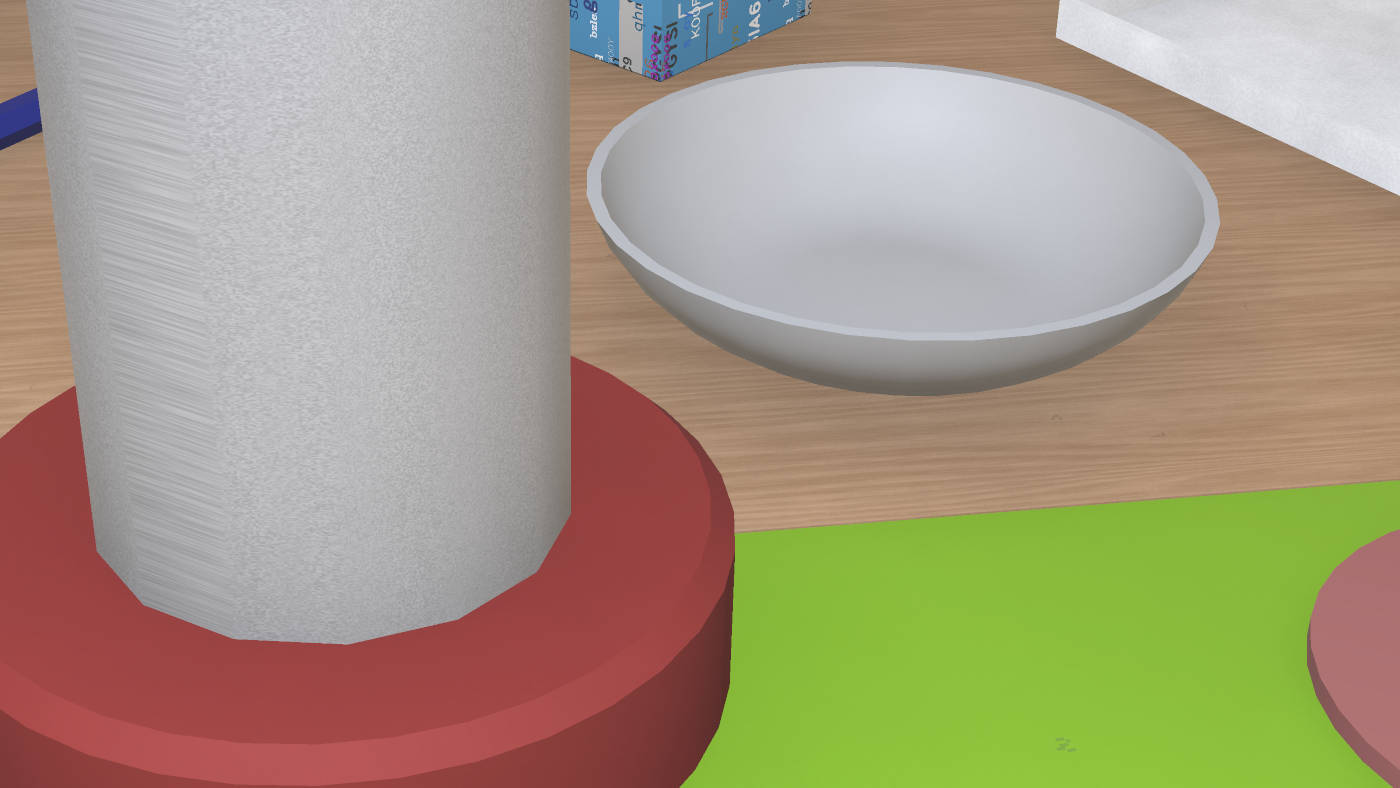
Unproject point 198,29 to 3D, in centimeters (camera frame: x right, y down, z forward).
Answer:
(-6.3, -4.6, 29.5)

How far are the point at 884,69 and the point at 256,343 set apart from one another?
256 mm

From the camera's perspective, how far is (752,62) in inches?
24.49

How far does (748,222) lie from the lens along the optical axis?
0.525m

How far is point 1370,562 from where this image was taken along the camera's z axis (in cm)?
42.3

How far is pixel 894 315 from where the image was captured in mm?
497

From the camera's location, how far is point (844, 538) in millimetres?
433

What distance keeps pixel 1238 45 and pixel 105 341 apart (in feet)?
1.278

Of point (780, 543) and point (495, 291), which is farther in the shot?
point (780, 543)

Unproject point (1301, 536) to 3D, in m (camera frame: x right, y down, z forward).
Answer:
(0.112, 0.027, 0.437)

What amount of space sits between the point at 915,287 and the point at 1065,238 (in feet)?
0.123

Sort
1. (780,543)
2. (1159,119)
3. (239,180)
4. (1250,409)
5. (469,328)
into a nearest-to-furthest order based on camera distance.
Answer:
(239,180) → (469,328) → (780,543) → (1250,409) → (1159,119)

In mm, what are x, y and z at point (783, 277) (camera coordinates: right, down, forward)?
(18, -25, 510)

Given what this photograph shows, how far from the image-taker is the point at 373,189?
1.012 feet

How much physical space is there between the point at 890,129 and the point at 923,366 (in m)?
0.118

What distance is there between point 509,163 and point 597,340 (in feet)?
0.567

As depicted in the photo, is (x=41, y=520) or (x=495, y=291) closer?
(x=495, y=291)

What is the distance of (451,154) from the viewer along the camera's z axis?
31.1cm

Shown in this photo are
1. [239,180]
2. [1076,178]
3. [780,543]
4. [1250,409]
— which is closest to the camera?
[239,180]

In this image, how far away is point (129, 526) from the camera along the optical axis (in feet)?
1.131

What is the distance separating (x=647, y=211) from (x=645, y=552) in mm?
155

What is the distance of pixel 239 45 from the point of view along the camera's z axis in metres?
0.295
